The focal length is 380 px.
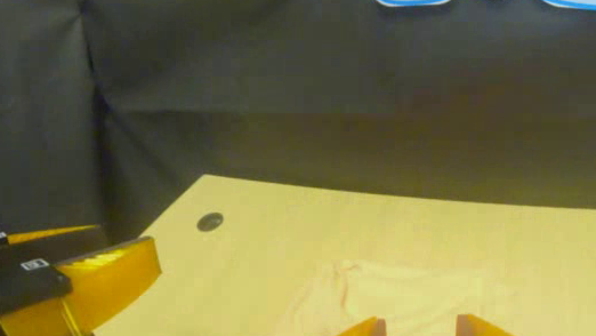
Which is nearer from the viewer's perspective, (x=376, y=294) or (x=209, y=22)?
(x=376, y=294)

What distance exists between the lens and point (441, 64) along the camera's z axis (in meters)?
0.45

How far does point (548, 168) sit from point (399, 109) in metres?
0.26

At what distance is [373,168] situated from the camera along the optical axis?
2.037ft

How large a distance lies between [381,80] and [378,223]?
0.839ft

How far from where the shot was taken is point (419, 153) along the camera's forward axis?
55.8 cm

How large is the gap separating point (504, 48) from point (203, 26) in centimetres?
51.7

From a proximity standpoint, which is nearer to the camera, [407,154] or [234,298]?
[234,298]

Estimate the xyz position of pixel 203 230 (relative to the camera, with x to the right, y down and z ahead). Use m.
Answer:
(-0.180, 0.126, 0.659)

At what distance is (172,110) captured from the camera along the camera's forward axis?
30.54 inches

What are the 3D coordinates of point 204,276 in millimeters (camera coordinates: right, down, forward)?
(-156, 187, 547)

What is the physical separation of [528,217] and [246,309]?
1.496 ft

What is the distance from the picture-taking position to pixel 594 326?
283 mm

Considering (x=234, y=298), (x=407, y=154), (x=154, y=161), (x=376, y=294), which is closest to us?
(x=376, y=294)

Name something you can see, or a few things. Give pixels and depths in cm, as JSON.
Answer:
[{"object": "shirt", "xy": [397, 306], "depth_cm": 40.9}]

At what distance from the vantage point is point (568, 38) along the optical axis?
1.106 feet

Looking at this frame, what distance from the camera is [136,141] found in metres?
0.84

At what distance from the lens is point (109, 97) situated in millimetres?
845
